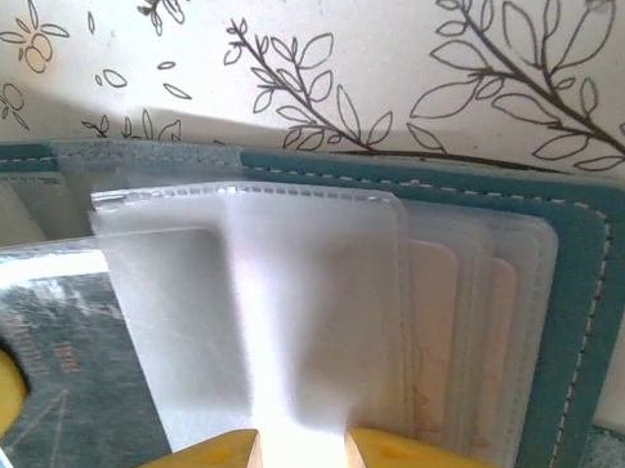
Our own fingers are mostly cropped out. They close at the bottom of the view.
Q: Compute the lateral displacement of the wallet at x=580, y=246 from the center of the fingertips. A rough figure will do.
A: 4 cm to the right, more or less.
